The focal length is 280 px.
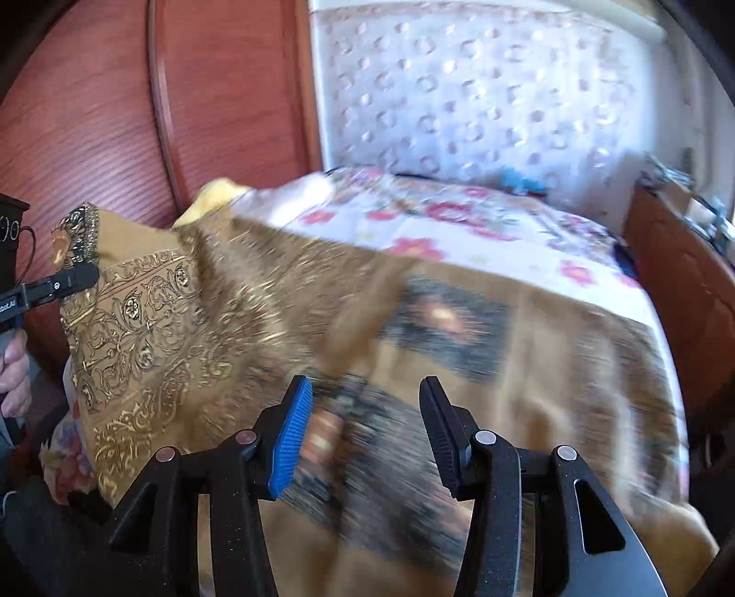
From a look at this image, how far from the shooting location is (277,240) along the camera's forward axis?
29.3 centimetres

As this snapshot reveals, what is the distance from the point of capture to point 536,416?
14.7 cm

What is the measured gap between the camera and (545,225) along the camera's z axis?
0.896 m

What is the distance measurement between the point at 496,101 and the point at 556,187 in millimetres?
649

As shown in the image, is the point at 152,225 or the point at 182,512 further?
the point at 152,225

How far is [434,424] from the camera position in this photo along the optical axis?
0.282 feet

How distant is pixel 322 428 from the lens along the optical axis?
145 millimetres

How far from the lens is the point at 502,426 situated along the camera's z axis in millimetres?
146

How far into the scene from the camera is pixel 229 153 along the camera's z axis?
81.8cm

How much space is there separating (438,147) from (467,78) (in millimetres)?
538

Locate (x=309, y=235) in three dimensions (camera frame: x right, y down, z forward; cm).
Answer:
(-6.4, -8.6, 30.5)

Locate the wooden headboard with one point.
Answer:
[137,115]

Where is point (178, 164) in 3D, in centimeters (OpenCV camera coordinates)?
(-58.7, -45.9, 65.3)

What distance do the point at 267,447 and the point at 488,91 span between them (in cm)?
194.3

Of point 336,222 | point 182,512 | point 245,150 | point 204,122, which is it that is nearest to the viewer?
point 182,512

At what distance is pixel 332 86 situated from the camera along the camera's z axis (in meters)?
1.547

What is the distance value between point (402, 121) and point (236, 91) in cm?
121.4

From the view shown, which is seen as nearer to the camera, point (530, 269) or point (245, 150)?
point (530, 269)
